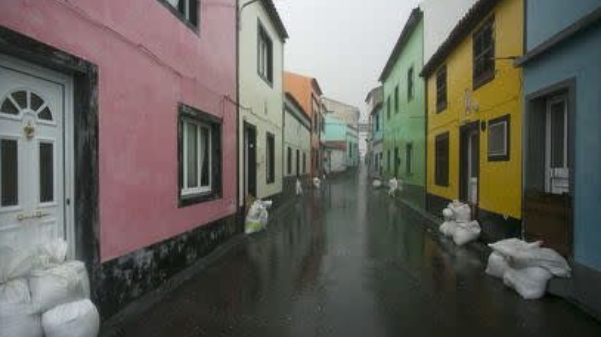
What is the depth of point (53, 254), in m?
3.074
